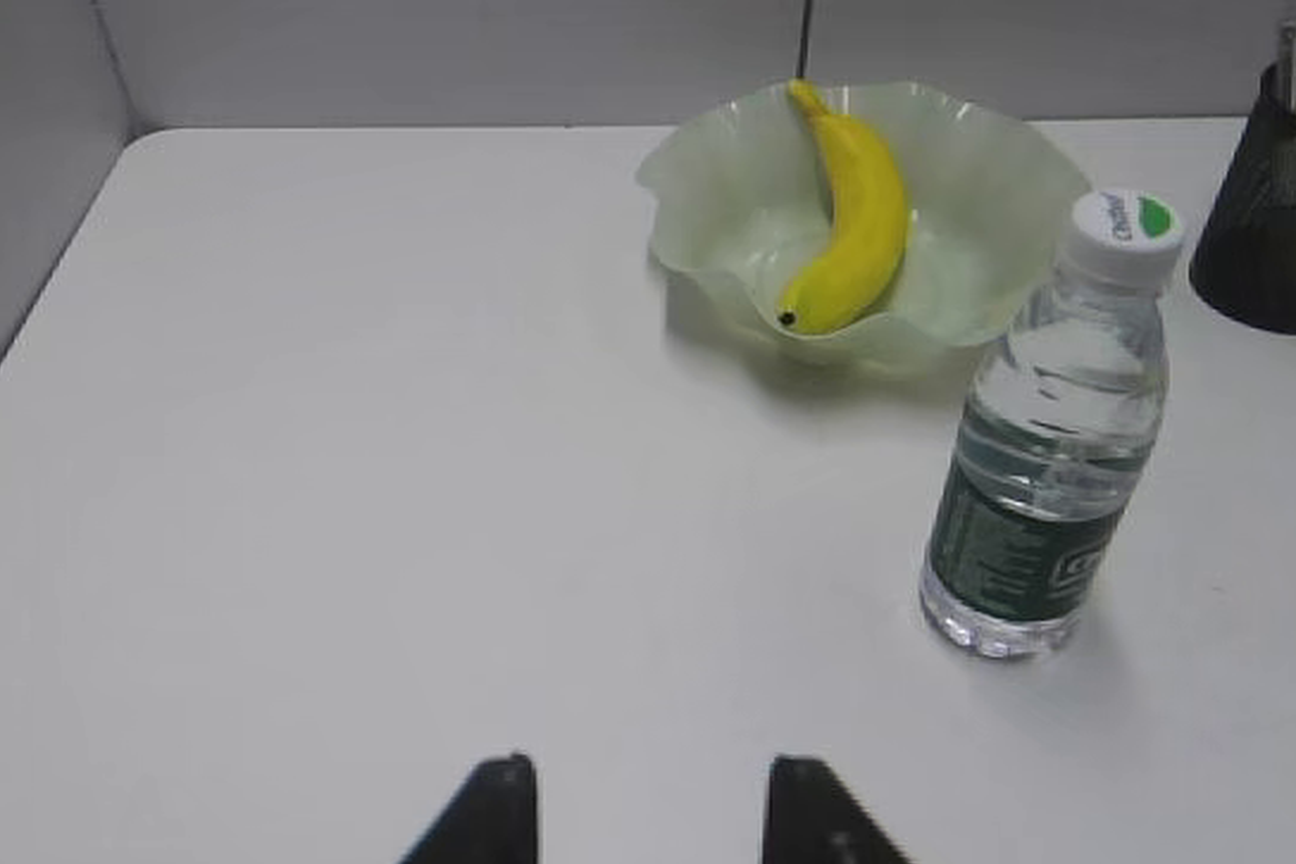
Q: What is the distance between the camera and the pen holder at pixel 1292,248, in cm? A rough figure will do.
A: Approximately 54 cm.
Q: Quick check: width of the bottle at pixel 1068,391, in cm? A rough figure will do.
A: Approximately 6 cm.
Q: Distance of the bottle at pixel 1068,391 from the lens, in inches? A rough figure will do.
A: Approximately 14 in.
